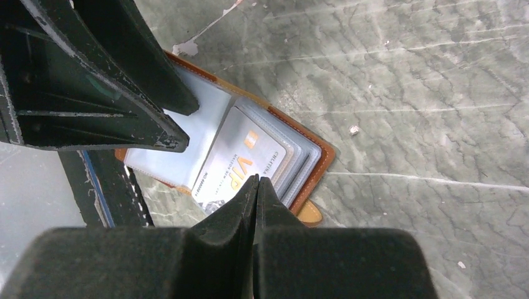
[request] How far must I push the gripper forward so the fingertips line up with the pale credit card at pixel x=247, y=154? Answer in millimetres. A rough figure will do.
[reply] About 34 mm
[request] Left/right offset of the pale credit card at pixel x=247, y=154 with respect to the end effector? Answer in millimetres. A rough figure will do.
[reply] 9 mm left
